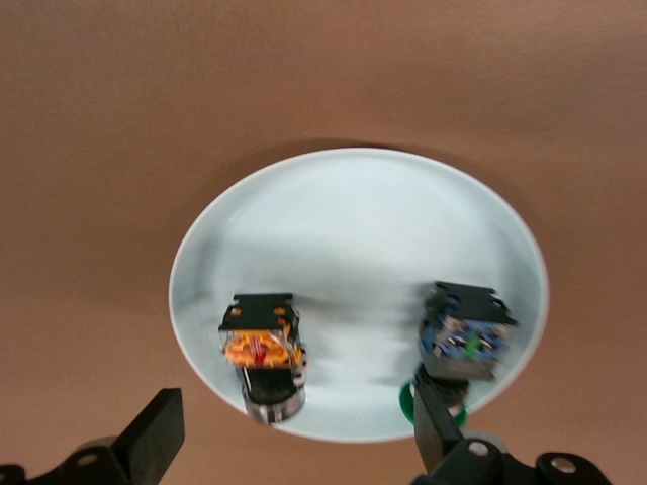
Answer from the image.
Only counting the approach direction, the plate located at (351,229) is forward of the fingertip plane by 3.0 centimeters.
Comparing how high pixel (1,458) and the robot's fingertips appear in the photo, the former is lower.
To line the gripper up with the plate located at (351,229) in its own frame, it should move 2.2 centimeters to the right and 6.8 centimeters up.
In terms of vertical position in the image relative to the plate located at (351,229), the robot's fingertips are further down.
